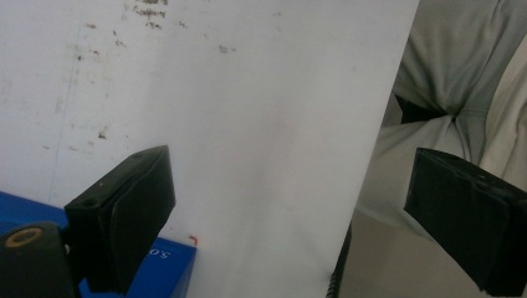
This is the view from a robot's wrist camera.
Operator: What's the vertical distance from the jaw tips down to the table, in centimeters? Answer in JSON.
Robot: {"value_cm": 14.8}
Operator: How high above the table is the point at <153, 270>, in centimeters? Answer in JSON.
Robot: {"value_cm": 4.7}
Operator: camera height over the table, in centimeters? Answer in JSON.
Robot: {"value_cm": 26.0}
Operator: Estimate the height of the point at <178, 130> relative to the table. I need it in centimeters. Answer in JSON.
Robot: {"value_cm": 0.0}
